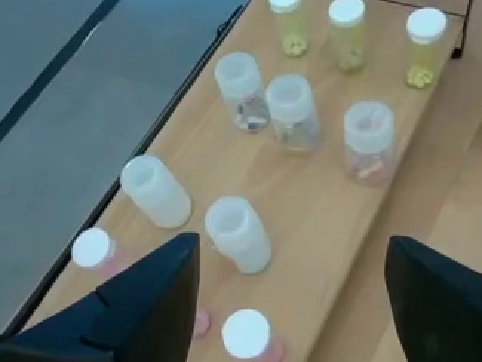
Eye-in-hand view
Relative to the gripper, the white bottle at <153, 189> is on the left.
From the current fingertip position, the cap at <245, 330> is reached by moving 1.4 cm left, 11.2 cm down and 12.1 cm forward.
The along-axis distance from the fingertips to the white bottle at <153, 189> works out to 20.9 cm.
